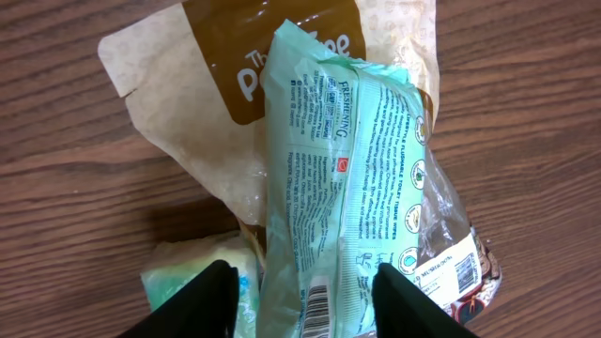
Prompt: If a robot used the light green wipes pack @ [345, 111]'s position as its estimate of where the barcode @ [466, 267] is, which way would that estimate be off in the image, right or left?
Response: Left.

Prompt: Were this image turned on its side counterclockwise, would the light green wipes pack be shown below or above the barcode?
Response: Below.

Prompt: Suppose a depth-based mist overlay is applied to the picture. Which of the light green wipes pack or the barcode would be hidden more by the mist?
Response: The barcode.

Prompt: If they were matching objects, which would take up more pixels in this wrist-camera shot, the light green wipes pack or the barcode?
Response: The light green wipes pack.

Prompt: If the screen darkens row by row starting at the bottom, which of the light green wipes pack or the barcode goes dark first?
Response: The barcode.

